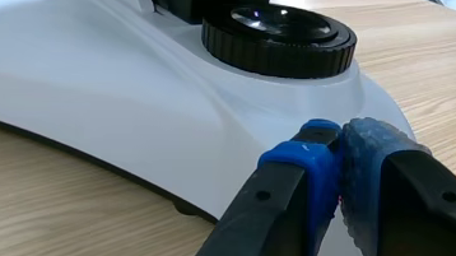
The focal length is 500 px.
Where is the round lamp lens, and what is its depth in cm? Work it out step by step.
Location: (280, 33)
Opposite edges: (203, 27), (353, 55)
Apparent size = √((353 - 203)² + (55 - 27)²) = 153 px
True size ≈ 6.0 cm
Distance = focal length × true size / apparent size = 500 × 6.0 / 153 = 19.6 cm
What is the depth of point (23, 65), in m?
0.22
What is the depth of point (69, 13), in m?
0.25
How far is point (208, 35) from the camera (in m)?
0.20
